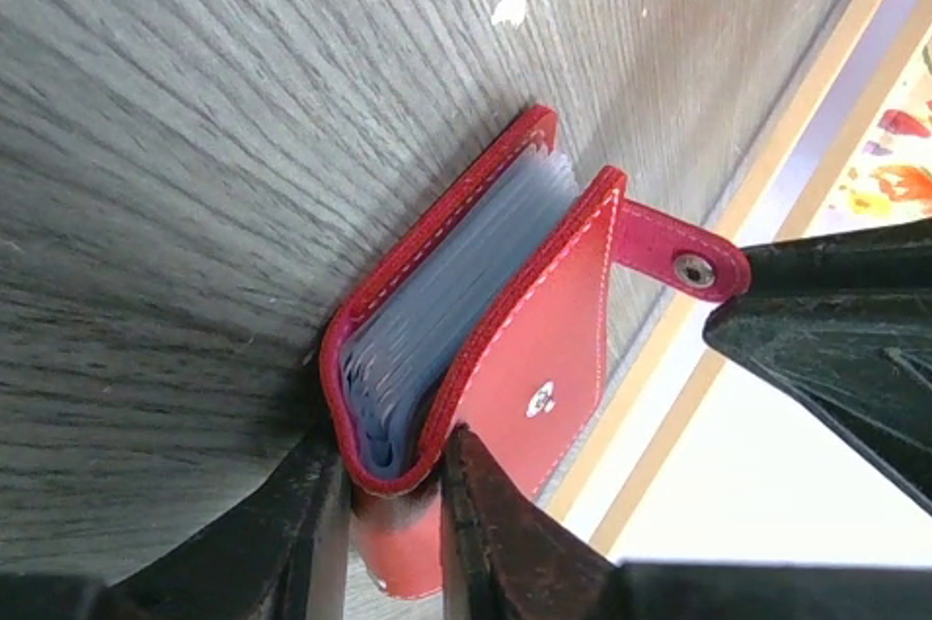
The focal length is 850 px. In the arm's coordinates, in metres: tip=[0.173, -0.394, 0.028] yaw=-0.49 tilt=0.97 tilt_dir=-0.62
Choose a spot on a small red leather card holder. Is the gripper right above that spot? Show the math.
Small red leather card holder: at (519, 388)
Going straight down, the gripper lands at: (331, 410)
Gap right in the picture ~ 0.023 m
Gap up in the picture ~ 0.001 m
Picture right, in the arm's axes = (cos(yaw), sin(yaw)) = (cos(-0.49), sin(-0.49)) = (0.882, -0.471)
Picture up, in the arm's axes = (-sin(yaw), cos(yaw)) = (0.471, 0.882)
Move = gap right * picture right + gap up * picture up = 0.023 * (0.882, -0.471) + 0.001 * (0.471, 0.882) = (0.021, -0.010) m
Goal = tip + move = (0.173, -0.394) + (0.021, -0.010) = (0.194, -0.404) m
Distance to move = sqrt(0.021**2 + (-0.010)**2) = 0.023 m
Lined up (within 0.02 m)? 0.023 >= 0.02, so no
